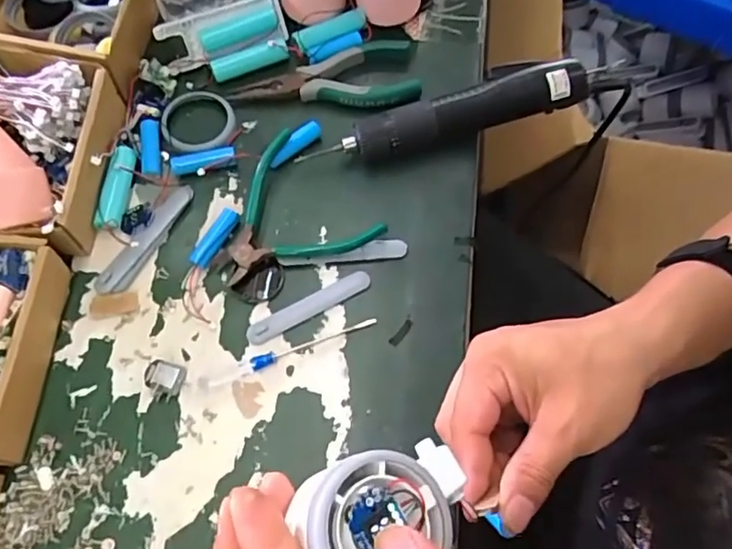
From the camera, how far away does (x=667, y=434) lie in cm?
36.1

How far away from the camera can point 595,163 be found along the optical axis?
619 mm

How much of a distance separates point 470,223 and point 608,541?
0.774 ft

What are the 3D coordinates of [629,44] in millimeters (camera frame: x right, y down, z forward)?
(467, -408, 1011)

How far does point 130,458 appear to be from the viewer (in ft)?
1.272

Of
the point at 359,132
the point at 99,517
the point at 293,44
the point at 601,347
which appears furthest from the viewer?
the point at 293,44

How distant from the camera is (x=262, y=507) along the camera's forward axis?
225 mm

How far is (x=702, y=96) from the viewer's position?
914 mm

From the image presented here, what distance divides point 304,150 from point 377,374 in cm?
18.8

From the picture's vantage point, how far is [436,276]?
433 millimetres

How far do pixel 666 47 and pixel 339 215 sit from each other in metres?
0.813

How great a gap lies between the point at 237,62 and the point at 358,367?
27.4 cm

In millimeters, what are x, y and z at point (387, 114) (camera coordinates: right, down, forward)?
(17, -124, 449)

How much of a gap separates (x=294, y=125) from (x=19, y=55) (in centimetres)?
21.0

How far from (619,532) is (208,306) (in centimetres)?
30.8

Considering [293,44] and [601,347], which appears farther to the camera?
[293,44]

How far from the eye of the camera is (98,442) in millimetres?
391

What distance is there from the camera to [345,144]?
0.456 metres

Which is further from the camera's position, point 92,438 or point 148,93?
point 148,93

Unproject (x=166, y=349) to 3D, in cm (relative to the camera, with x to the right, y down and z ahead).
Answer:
(-13.9, 5.2, 41.6)

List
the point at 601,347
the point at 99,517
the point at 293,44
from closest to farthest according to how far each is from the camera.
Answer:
1. the point at 601,347
2. the point at 99,517
3. the point at 293,44

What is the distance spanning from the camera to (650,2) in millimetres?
635
